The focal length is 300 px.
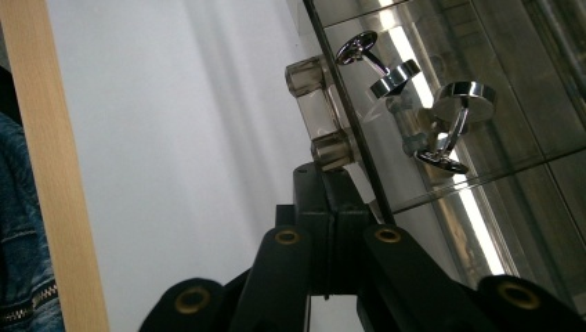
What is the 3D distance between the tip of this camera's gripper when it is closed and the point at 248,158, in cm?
7.6

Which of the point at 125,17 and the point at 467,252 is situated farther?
the point at 125,17

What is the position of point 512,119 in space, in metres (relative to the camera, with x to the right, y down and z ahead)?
(0.132, -0.028, 0.179)

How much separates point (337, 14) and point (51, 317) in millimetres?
269

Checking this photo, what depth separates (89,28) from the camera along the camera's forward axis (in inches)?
7.52

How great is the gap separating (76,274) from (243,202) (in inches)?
4.71

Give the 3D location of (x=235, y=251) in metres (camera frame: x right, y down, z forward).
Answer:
(-0.032, 0.049, 0.172)

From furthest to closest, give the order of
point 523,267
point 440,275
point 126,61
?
1. point 126,61
2. point 523,267
3. point 440,275

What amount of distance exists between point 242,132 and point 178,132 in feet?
0.13

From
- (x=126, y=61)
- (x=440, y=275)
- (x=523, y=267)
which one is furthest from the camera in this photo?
(x=126, y=61)

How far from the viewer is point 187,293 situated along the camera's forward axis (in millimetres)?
57

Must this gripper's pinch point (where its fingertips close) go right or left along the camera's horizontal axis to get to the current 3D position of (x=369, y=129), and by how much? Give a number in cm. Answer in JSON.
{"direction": "right", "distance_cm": 3.7}

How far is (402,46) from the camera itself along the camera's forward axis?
0.612 ft

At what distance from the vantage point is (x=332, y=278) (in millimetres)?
80

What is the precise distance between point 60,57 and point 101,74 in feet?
0.10

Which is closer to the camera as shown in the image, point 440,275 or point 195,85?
point 440,275

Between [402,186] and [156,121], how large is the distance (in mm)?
153

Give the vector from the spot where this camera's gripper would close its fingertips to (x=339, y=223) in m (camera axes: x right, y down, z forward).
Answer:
(0.003, 0.009, -0.033)

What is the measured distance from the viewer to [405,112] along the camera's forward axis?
180mm

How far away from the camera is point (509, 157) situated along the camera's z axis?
0.578ft

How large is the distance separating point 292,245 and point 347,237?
18mm

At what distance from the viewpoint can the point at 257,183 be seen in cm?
17.7

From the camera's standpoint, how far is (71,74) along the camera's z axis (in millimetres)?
187

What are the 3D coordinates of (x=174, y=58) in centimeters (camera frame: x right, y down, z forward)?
(-7.4, -6.7, 18.8)

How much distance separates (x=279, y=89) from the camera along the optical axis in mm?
185

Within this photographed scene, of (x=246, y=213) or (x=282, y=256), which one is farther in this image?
(x=246, y=213)

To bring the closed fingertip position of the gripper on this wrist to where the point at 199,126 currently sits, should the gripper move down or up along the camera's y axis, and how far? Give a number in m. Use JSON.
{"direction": "up", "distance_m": 0.030}
